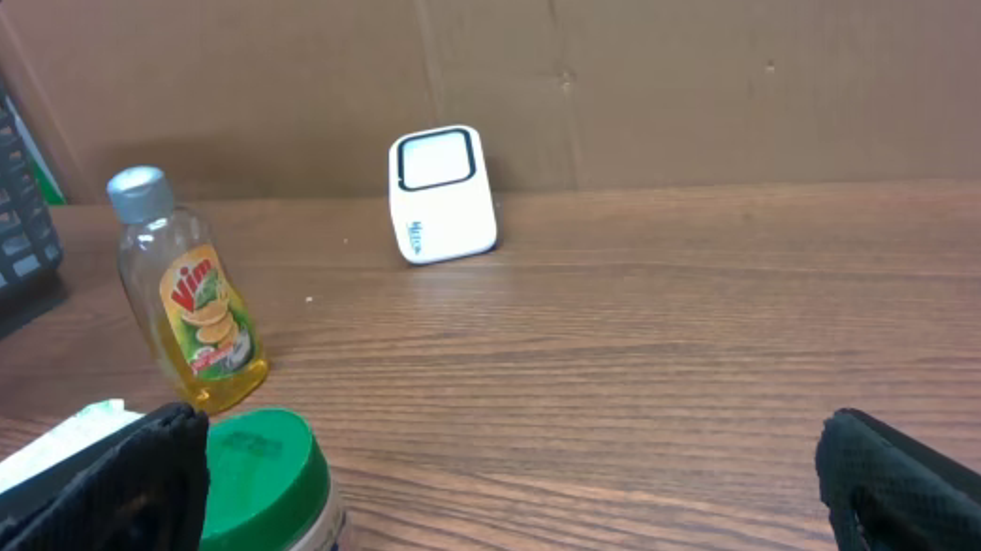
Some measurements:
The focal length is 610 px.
Measured against the claw, the green-lidded jar at column 277, row 514 lies left.
The TCP must translate sideways to align with the bottle at column 188, row 307, by twenty-one centimetres left.
In the end effector frame, the vertical misalignment between the approach axis and the green-lidded jar at column 277, row 514 is twelve centimetres down.
The axial distance from the jaws to the green-lidded jar at column 277, row 514 is nine centimetres.
Measured along the approach axis, the fingertips are short of the bottle at column 188, row 307 by twenty-five centimetres.
